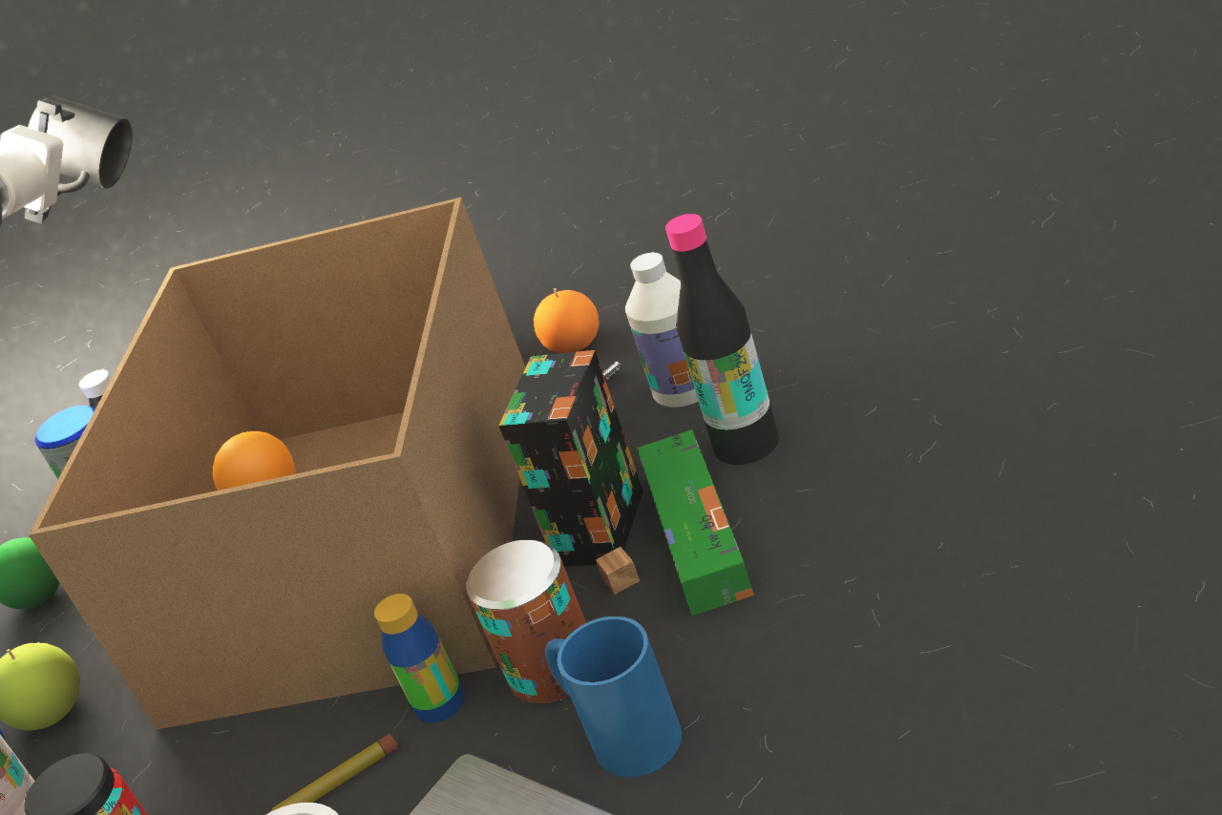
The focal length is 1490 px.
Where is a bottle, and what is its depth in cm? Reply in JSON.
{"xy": [720, 351], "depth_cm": 125.1}
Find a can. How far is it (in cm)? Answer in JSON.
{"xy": [524, 613], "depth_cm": 109.0}
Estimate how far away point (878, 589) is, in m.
1.149
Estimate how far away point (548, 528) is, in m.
1.250
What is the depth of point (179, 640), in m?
1.190
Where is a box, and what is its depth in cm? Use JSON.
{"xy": [572, 456], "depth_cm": 119.3}
